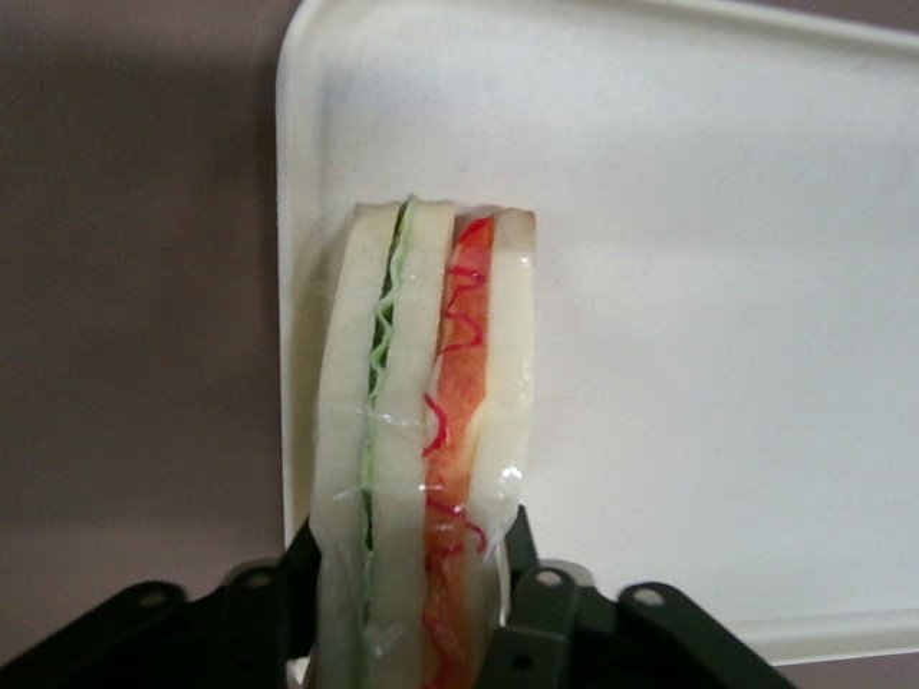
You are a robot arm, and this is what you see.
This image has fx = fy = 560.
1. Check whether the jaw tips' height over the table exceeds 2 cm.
Yes
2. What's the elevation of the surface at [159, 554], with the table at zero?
It's 0.0 cm up.
